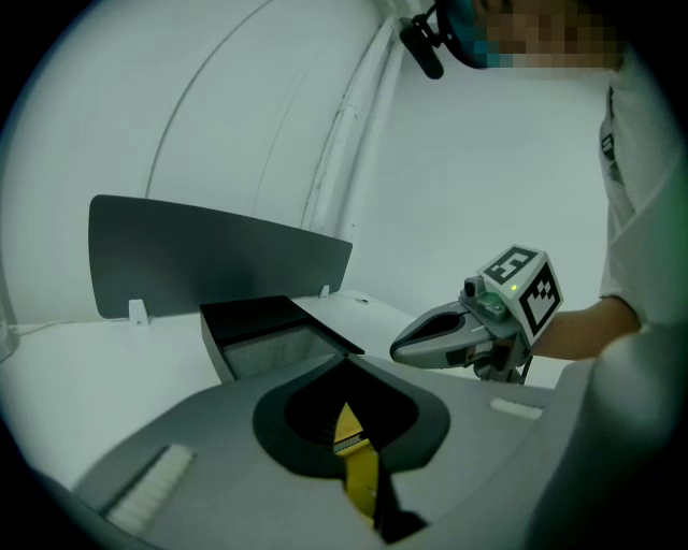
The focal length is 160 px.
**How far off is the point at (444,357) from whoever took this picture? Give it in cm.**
Roughly 13.6 cm

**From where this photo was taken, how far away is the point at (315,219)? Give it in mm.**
Roughly 568 mm

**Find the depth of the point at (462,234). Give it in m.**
Roughly 0.660 m

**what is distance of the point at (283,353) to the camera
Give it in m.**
Roughly 0.236 m

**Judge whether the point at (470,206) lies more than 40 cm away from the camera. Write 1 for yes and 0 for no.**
1

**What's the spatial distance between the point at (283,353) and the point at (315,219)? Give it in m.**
Roughly 0.467 m

